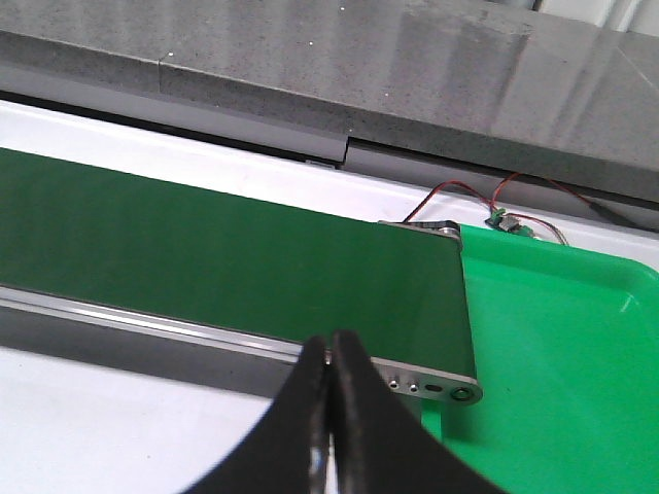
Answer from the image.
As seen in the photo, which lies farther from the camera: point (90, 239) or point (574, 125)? Point (574, 125).
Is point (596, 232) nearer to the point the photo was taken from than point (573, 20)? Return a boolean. True
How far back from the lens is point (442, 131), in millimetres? 577 mm.
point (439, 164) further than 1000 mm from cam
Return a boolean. False
